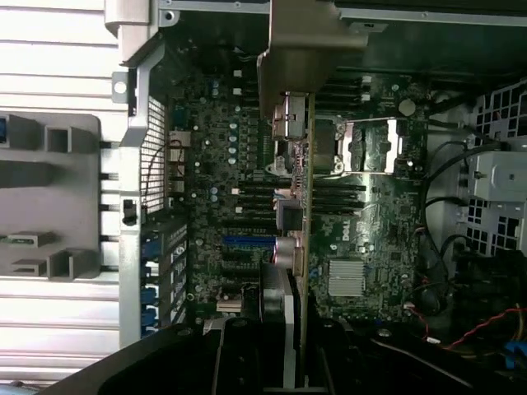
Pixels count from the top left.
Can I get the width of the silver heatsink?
4.3 centimetres wide.
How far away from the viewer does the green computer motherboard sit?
That's 38.6 centimetres.
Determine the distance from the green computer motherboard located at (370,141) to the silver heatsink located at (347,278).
16.9 centimetres
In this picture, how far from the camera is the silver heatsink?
Looks like 39.7 centimetres.
